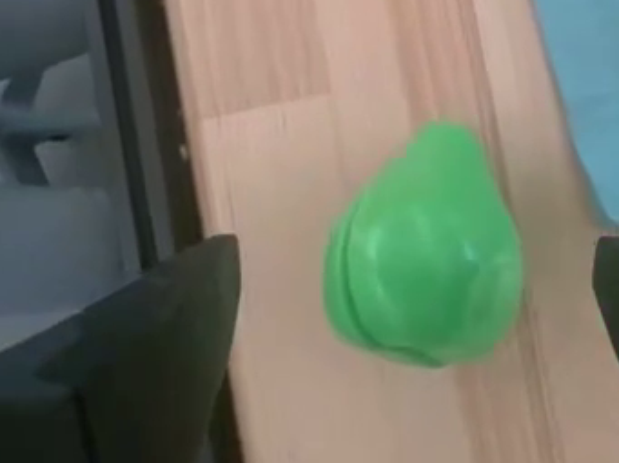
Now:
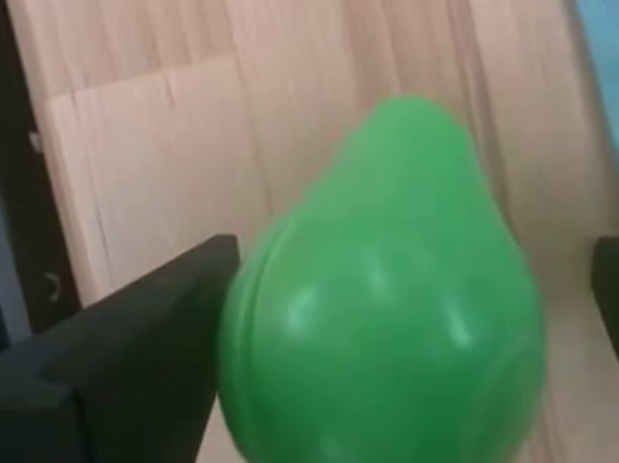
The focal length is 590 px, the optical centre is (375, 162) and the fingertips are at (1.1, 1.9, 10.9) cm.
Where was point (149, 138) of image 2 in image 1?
[268, 149]
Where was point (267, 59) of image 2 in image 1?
[351, 98]
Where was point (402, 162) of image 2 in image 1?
[441, 162]
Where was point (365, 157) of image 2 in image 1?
[418, 158]
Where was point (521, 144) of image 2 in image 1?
[519, 160]
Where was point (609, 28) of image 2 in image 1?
[574, 82]
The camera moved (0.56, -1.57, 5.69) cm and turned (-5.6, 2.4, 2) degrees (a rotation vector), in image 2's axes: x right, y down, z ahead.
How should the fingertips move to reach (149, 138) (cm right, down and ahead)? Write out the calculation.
Match in image 1: (268, 149)
Lens distortion: small
Without the rotation = (268, 149) rotated by (5.6, -2.4, -2) degrees = (240, 95)
Shift in x = 240 - 149 = 91 px
Pixels from centre = 240 - 375 = -135 px
Depth = (focal length · move right - pixels from centre · move ahead) / shift = (590 · 0.56 - (-135) · 5.69) / 91 = (330.4 - (-768.15)) / 91 = 1098.55 / 91 = 12.1 cm
Right of the camera = (x - centre x) · depth / focal length = (149 - 375) · 12.1 / 590 = -4.6 cm
Down from the camera = (y - centre y) · depth / focal length = (138 - 162) · 12.1 / 590 = -0.5 cm
Offset = (right, down, depth) - fingertips = (-4.6, -0.5, 12.1) - (1.1, 1.9, 10.9) = (-5.7, -2.4, 1.2) cm
Between the fingers? no
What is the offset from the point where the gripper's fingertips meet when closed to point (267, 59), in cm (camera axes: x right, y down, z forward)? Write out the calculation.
Match in image 1: (351, 98)
Lens distortion: small
Without the rotation = (351, 98) rotated by (5.6, -2.4, -2) degrees = (322, 40)
Shift in x = 322 - 267 = 55 px
Pixels from centre = 322 - 375 = -53 px
Depth = (focal length · move right - pixels from centre · move ahead) / shift = (590 · 0.56 - (-53) · 5.69) / 55 = (330.4 - (-301.57)) / 55 = 631.97 / 55 = 11.5 cm
Right of the camera = (x - centre x) · depth / focal length = (267 - 375) · 11.5 / 590 = -2.1 cm
Down from the camera = (y - centre y) · depth / focal length = (59 - 162) · 11.5 / 590 = -2.0 cm
Offset = (right, down, depth) - fingertips = (-2.1, -2.0, 11.5) - (1.1, 1.9, 10.9) = (-3.2, -3.9, 0.6) cm
Between the fingers? no
